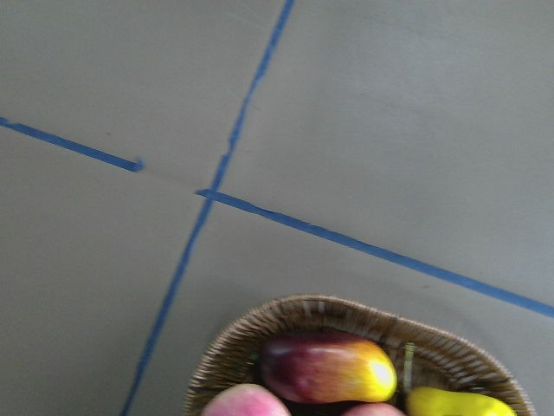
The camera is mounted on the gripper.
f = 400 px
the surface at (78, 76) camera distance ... 18.5 inches.
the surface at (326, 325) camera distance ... 14.8 inches.
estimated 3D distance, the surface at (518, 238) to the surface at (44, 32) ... 22.8 inches.
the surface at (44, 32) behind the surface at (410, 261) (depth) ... 3.3 inches.
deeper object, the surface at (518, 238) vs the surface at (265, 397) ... The surface at (518, 238).
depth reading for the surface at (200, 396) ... 13.4 inches.
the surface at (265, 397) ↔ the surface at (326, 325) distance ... 3.7 inches.
